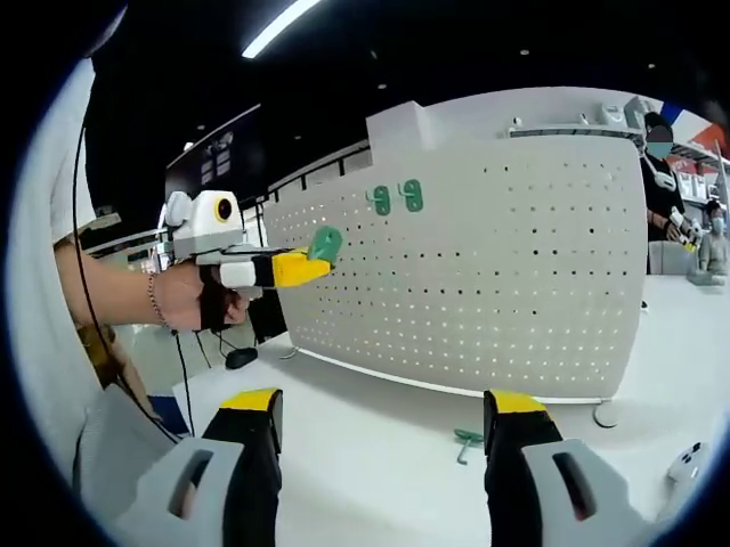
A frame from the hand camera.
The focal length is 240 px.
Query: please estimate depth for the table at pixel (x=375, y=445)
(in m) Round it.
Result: 0.28
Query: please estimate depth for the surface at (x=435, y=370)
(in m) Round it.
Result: 0.37
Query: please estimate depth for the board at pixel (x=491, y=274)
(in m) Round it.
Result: 0.29
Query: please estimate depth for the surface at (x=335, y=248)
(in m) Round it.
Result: 0.20
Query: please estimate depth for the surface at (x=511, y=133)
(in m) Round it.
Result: 1.62
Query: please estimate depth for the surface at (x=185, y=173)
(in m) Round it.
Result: 0.67
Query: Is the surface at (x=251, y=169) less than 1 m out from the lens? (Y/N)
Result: Y
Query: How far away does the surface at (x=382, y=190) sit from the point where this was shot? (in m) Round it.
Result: 0.34
